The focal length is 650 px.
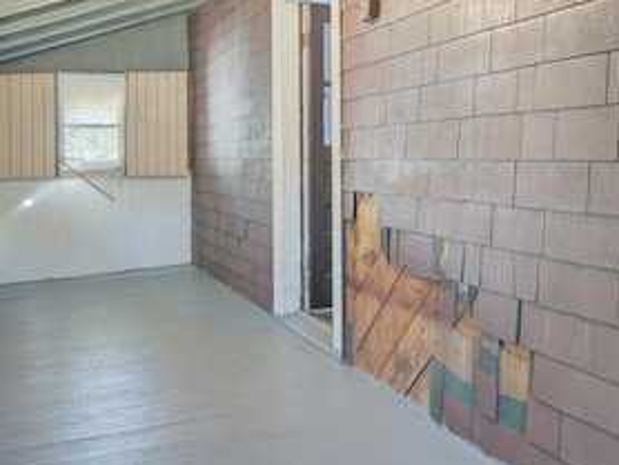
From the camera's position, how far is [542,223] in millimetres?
2419

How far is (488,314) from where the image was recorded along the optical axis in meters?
2.72

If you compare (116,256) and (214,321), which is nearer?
(214,321)

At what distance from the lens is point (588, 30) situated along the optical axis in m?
2.15

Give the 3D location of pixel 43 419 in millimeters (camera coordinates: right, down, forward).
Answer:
(-1238, 849, 3037)

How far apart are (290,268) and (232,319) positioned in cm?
57

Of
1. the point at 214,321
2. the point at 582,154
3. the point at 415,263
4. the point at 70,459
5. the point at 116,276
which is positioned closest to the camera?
the point at 582,154

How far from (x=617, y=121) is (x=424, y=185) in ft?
3.57

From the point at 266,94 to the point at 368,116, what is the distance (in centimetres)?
151

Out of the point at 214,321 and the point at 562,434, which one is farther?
the point at 214,321

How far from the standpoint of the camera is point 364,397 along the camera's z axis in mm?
3431

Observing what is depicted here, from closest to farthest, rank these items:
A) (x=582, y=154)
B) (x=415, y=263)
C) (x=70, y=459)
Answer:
(x=582, y=154), (x=70, y=459), (x=415, y=263)

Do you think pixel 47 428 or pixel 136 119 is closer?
pixel 47 428

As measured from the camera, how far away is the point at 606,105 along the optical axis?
212 cm

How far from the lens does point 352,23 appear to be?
3.64 m

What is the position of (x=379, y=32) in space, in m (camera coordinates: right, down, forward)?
(0.36, -1.06, 3.36)

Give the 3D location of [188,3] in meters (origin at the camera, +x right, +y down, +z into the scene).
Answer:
(-1.23, -2.32, 6.28)

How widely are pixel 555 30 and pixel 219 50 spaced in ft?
13.4

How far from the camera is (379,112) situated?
3435 millimetres

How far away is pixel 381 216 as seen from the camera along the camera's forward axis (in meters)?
3.46

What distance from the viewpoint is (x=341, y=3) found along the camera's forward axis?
12.3ft

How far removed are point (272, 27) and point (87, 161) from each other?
2811mm

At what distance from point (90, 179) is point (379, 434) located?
4566mm
